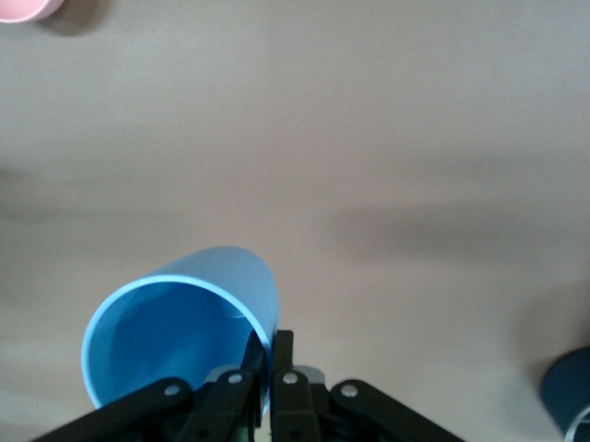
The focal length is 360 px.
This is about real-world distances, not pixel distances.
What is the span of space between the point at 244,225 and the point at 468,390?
0.456 metres

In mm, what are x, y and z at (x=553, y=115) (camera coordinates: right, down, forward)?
(309, -127, 423)

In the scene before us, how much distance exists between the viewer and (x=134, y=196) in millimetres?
502

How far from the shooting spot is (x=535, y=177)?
1.480 ft

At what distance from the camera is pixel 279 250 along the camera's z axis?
0.515 meters

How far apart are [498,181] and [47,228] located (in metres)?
0.636

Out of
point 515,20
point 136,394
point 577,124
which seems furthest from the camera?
point 577,124

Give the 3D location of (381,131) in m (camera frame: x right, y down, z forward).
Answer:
(0.108, -0.112, 0.445)

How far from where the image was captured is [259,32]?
0.416 meters

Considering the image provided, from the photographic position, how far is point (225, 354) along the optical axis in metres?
0.214

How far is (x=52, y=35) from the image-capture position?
0.435 metres

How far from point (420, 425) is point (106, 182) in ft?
1.680

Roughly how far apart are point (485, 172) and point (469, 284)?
163 mm

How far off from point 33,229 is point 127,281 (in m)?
0.155

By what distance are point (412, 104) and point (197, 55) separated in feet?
0.871

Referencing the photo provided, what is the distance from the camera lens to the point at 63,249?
542mm

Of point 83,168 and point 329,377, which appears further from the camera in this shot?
point 329,377

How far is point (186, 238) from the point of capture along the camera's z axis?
519 mm

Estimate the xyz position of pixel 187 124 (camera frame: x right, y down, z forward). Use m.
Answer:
(-0.137, -0.124, 0.460)

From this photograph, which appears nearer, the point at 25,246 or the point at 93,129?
the point at 93,129

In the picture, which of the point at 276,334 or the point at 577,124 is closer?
the point at 276,334

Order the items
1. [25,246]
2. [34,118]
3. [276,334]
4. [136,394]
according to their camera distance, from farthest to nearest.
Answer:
1. [25,246]
2. [34,118]
3. [276,334]
4. [136,394]

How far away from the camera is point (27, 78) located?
1.492 ft
